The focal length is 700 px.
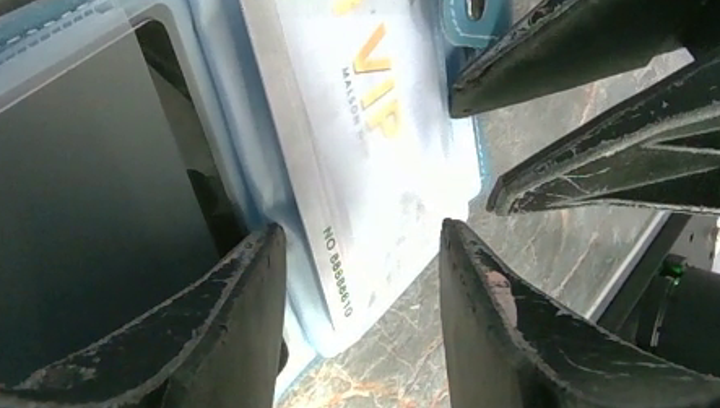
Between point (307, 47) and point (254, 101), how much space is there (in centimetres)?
1.5

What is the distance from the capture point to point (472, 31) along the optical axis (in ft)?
0.558

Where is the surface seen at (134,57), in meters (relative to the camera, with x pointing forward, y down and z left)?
(0.117, -0.025, 0.038)

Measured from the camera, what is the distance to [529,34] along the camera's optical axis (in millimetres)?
170

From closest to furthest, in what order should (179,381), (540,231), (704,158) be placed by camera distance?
(179,381)
(704,158)
(540,231)

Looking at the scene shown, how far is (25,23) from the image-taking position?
0.105 meters

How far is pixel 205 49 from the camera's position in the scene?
126 millimetres

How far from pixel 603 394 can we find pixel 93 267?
0.291 feet

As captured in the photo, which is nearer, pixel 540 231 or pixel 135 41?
pixel 135 41

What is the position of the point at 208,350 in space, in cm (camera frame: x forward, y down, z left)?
(8.3, 1.7, 1.8)

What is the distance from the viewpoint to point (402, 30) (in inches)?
6.19

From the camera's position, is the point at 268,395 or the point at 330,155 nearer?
the point at 268,395

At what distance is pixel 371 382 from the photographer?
19.9 cm

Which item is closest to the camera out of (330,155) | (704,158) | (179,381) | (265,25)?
(179,381)

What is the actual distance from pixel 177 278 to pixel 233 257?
1.9 centimetres

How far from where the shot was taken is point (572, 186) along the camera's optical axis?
165 mm

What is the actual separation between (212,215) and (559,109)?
157 millimetres

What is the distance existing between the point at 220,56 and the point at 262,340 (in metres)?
0.051

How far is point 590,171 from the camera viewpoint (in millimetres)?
160

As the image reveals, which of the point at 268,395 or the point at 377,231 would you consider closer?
the point at 268,395

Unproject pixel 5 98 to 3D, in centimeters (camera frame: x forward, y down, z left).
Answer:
(10.3, -1.6, 5.2)

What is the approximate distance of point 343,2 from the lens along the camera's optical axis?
0.141 meters

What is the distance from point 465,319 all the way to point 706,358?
27.2cm
